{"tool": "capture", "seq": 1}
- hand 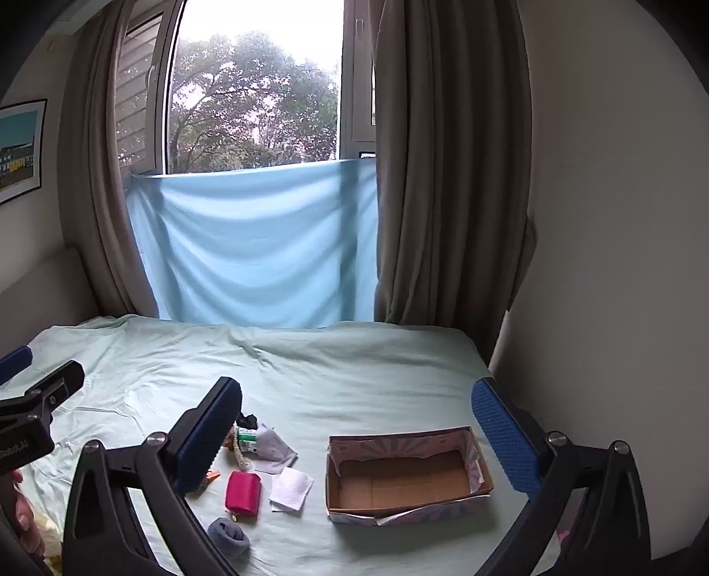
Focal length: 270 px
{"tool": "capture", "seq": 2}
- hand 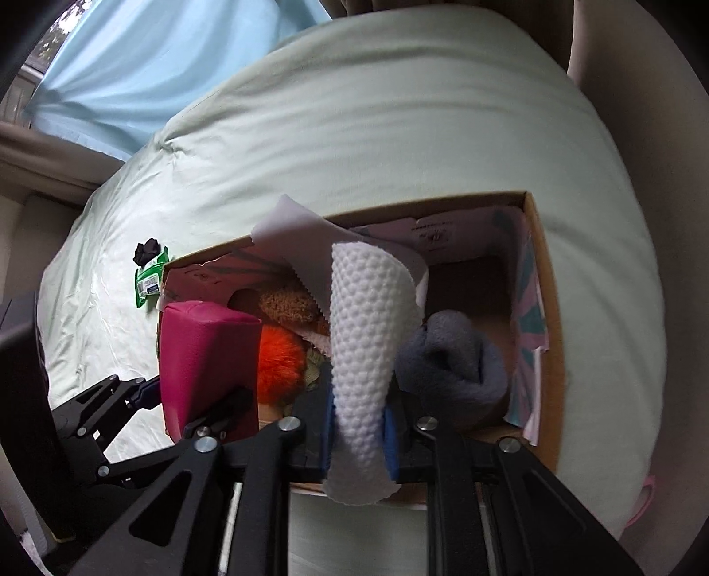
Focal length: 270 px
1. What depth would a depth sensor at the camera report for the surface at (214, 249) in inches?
8.2
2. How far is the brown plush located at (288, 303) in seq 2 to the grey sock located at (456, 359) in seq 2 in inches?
5.7
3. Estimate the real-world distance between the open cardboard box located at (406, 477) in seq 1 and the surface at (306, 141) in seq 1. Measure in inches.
47.2
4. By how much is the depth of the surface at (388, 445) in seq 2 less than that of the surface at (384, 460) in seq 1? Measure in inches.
19.7
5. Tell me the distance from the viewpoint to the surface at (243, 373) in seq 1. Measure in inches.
33.3
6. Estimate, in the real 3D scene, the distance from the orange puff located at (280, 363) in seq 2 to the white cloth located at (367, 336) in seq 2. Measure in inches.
5.7
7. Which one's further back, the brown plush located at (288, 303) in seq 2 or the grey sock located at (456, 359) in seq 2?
brown plush
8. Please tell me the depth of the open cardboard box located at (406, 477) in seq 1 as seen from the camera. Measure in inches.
20.9
